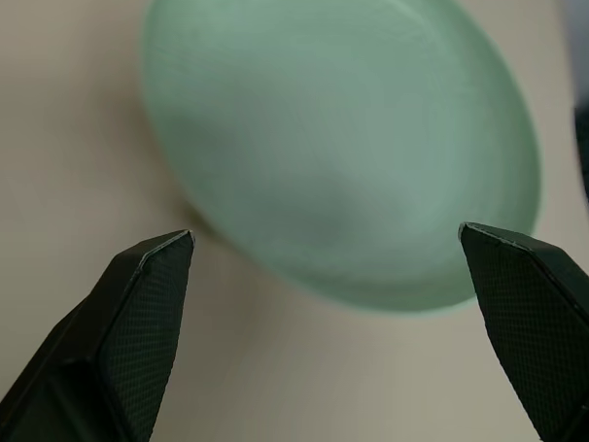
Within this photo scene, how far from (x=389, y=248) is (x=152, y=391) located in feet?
0.393

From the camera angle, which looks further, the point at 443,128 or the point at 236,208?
the point at 443,128

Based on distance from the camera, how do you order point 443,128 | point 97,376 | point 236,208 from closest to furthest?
point 97,376 < point 236,208 < point 443,128

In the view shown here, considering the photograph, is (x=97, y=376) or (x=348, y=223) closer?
(x=97, y=376)

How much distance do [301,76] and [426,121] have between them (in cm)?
7.5

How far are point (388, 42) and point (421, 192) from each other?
0.094 meters

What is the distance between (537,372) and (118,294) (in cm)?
7.7

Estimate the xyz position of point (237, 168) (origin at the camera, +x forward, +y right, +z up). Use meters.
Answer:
(0.154, -0.023, 0.021)

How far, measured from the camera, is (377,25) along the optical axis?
21.7cm

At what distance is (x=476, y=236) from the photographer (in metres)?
0.095

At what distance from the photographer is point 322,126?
0.596 ft

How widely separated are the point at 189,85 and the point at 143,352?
0.116 meters

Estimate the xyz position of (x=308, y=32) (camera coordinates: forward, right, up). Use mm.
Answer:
(192, 7, 95)

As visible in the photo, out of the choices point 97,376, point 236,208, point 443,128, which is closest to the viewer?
point 97,376

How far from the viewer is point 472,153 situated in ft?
0.703

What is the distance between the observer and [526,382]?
75 millimetres

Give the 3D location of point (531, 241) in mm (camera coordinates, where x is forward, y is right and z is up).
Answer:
(81, 50, -4)

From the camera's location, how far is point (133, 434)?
0.066 metres

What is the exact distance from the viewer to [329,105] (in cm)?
18.9

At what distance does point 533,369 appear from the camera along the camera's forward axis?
7.3 cm

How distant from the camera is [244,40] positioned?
0.565 ft
